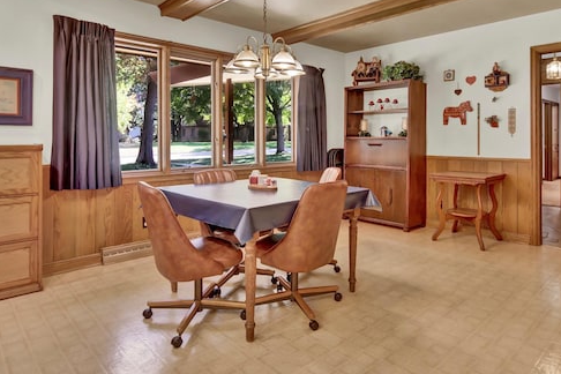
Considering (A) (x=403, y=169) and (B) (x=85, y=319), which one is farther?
(A) (x=403, y=169)

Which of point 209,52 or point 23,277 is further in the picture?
point 209,52

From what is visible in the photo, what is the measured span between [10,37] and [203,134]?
2030 mm

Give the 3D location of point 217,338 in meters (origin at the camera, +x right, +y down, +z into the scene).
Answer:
(-0.37, 0.91, 2.47)

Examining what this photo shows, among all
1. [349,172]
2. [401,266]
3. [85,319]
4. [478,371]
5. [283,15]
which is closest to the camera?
[478,371]

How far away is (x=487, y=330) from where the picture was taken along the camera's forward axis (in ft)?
8.01

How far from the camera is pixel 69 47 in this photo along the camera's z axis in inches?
149

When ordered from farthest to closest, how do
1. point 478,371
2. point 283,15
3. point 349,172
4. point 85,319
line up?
point 349,172
point 283,15
point 85,319
point 478,371

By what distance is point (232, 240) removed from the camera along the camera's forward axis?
120 inches

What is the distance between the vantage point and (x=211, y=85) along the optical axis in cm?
500

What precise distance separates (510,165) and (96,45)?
4607 mm

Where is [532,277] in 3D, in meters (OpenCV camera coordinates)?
(2.18, 0.78, 3.38)

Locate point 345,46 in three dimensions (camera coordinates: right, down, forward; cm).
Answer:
(97, -206, 602)

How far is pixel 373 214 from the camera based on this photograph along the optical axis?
582 cm

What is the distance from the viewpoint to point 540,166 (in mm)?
4544

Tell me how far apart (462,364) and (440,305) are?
80 cm

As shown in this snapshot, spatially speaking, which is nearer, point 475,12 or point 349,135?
point 475,12

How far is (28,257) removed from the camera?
3335 millimetres

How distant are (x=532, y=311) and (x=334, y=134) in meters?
4.14

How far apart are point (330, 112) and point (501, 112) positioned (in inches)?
95.8

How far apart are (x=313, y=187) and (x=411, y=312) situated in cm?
116

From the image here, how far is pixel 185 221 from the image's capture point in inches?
188

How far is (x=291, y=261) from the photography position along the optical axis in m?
2.56
